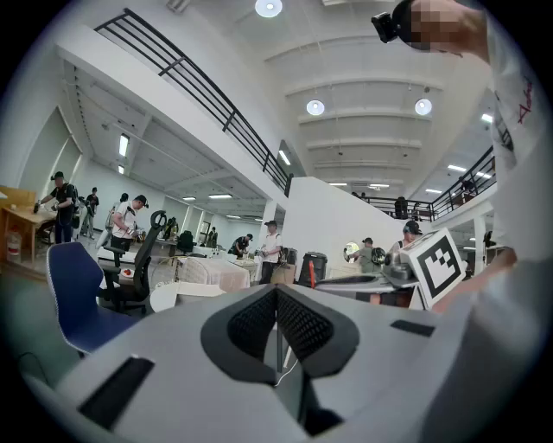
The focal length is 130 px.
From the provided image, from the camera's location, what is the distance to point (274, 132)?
149.68 inches

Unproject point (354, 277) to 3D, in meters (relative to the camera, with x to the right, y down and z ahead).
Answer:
(0.129, 0.092, 0.181)

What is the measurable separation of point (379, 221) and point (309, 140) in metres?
4.620

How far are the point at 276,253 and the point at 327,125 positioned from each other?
5246 mm

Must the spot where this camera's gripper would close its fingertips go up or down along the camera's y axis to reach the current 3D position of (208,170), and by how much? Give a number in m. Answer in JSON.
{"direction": "up", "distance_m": 1.376}

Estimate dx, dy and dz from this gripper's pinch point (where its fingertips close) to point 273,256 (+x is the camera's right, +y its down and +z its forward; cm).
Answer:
(-4.2, 82.5, 296.6)

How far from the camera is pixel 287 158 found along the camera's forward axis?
5551mm

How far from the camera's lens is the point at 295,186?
4524 millimetres

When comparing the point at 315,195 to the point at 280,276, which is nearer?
the point at 280,276

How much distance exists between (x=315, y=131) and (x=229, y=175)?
14.576ft

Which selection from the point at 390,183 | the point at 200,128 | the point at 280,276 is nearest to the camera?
the point at 200,128

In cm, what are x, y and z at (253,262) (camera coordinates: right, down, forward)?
(-54.4, 108.4, 321.4)

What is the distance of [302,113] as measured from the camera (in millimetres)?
4273

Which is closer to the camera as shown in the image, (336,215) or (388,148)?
(336,215)

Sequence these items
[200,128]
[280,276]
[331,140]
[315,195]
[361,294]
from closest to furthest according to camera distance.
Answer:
[361,294]
[200,128]
[280,276]
[315,195]
[331,140]

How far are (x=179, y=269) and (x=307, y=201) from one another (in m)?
3.839

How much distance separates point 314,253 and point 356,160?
5.629m

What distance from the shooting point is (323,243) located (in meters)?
3.580

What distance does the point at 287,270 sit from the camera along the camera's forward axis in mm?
3046

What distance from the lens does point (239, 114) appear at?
234.3 cm

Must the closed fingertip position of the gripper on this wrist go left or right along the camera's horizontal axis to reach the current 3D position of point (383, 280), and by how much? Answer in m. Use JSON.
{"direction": "right", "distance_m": 0.134}

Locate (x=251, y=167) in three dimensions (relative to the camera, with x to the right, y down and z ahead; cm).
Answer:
(-52.4, -116.4, 271.9)

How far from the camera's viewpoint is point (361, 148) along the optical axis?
4.796 metres

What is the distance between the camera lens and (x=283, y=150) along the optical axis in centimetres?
514.2

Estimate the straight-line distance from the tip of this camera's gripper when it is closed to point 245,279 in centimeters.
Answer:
170.2

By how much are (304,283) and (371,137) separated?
6.175 metres
